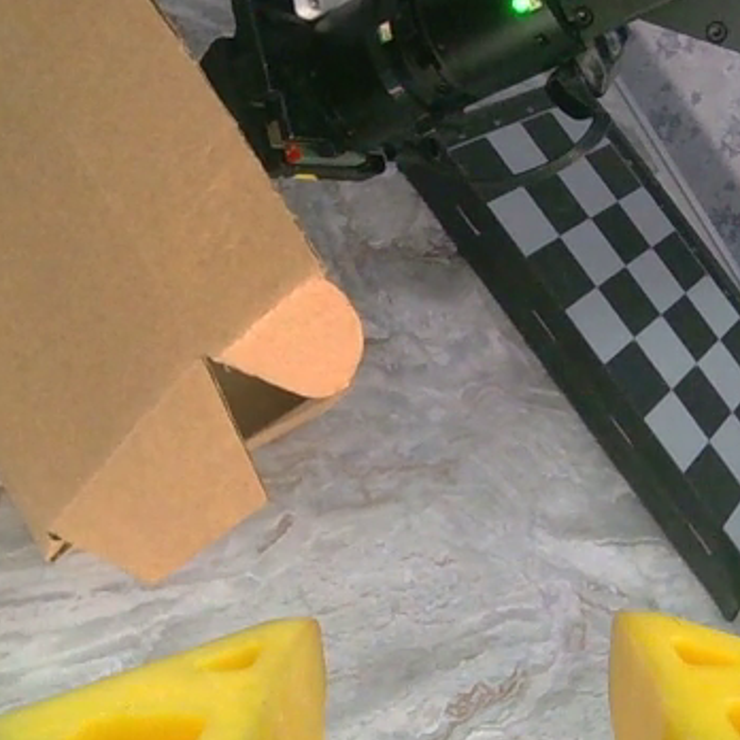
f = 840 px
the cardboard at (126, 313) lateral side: Left
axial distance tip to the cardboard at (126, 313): 12 cm
